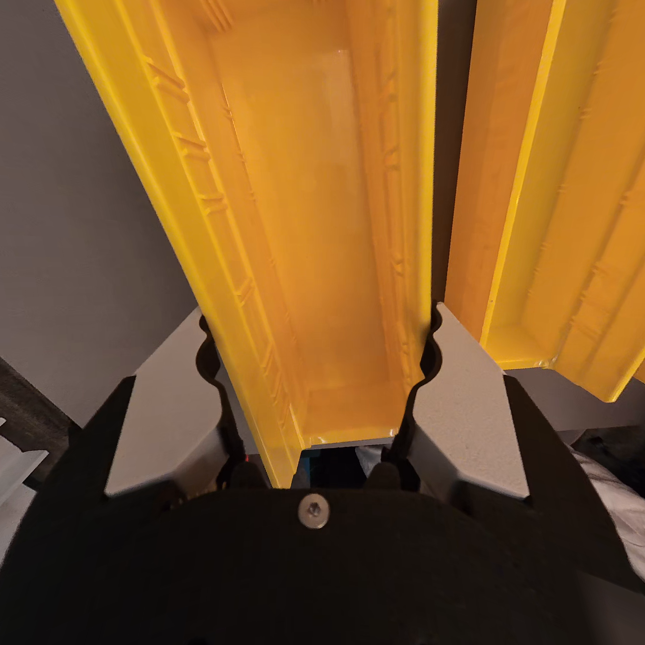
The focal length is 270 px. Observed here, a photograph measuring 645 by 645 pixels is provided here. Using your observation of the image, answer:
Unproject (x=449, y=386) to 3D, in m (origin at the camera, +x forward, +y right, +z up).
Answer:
(0.081, 0.038, -0.019)

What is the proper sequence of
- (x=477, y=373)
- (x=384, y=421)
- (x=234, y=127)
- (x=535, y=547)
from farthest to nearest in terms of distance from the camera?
(x=384, y=421) → (x=234, y=127) → (x=477, y=373) → (x=535, y=547)

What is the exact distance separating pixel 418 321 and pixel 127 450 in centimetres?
11.1

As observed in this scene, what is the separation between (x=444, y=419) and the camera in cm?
7.1

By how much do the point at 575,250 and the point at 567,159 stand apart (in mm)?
67

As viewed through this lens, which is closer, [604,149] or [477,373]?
[477,373]

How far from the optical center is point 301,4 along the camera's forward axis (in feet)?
0.451

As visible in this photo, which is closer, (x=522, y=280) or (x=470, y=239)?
(x=470, y=239)

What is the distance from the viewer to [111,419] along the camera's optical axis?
72 mm

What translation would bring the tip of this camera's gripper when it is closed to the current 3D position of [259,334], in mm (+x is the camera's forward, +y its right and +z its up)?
(11, -38, -21)

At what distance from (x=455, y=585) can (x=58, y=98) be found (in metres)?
0.327

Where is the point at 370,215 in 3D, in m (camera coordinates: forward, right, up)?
(0.185, 0.033, 0.073)

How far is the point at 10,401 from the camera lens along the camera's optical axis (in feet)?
5.149

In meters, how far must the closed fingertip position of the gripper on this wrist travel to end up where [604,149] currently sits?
0.210

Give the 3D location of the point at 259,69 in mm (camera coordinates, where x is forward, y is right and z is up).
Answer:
(151, -35, 141)

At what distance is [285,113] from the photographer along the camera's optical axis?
0.527 ft

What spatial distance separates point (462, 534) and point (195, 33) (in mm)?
213

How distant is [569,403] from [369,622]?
444 mm

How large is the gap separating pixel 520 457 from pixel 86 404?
507 millimetres

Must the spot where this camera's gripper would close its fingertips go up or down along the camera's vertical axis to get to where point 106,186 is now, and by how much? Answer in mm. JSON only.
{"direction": "up", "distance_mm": 98}

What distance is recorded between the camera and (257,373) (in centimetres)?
15.7

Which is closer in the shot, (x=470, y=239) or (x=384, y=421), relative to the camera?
(x=470, y=239)

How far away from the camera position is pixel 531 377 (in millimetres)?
326

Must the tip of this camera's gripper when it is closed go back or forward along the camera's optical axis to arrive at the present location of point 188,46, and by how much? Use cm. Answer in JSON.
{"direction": "back", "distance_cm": 2.8}

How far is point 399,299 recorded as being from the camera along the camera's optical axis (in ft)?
0.469

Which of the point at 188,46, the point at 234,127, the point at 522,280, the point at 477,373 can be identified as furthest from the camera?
the point at 522,280

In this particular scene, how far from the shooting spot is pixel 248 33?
0.470ft
